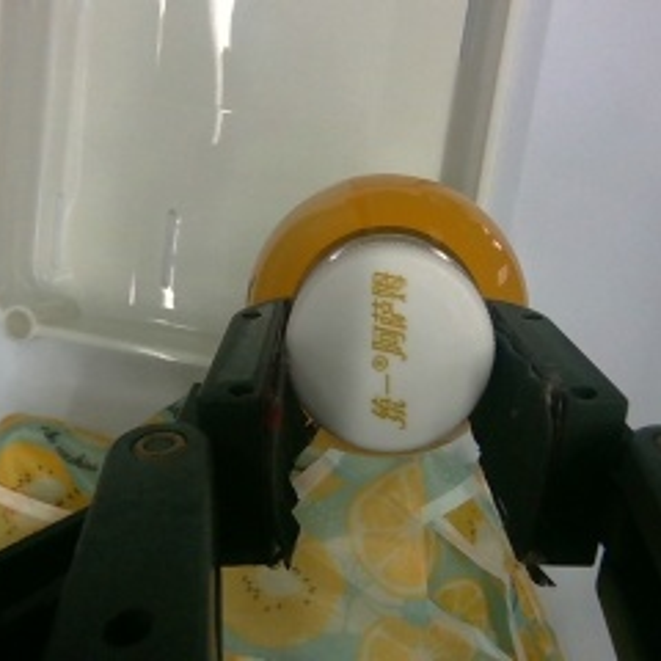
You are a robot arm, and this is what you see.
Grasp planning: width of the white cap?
3.1cm
